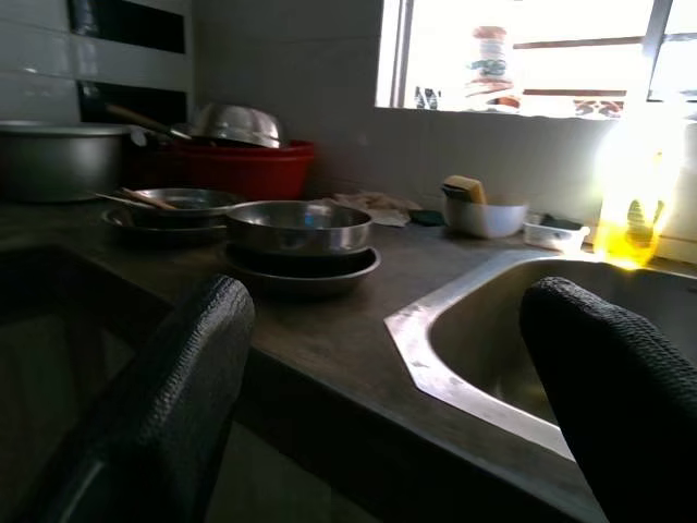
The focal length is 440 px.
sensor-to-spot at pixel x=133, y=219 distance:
0.546 m
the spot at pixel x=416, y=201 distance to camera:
0.882 m
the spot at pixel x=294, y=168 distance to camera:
0.857 m
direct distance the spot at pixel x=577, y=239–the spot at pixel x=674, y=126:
0.198 m
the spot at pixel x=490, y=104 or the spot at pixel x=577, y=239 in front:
the spot at pixel x=577, y=239
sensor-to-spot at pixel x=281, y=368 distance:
0.304 m
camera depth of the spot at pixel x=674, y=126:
0.615 m
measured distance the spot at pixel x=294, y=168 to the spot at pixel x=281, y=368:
0.609 m
